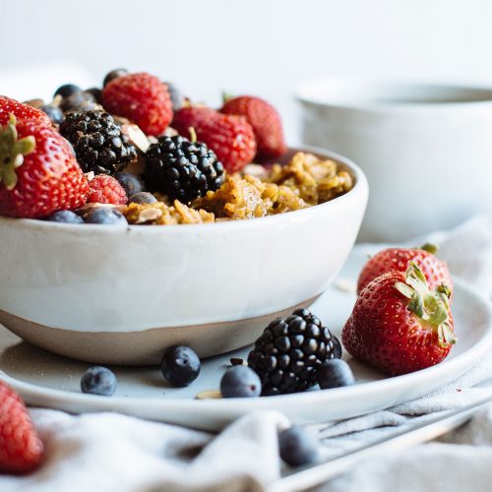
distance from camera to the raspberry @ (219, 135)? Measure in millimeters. approx. 482 millimeters
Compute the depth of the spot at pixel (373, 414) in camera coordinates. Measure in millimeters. approx. 409 millimeters
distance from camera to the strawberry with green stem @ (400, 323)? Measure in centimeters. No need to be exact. approx. 43 centimeters
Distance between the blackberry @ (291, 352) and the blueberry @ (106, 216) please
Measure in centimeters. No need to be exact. approx. 8 centimeters
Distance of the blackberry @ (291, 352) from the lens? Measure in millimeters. approx. 412 millimeters
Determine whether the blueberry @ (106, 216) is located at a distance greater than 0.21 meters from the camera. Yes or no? yes
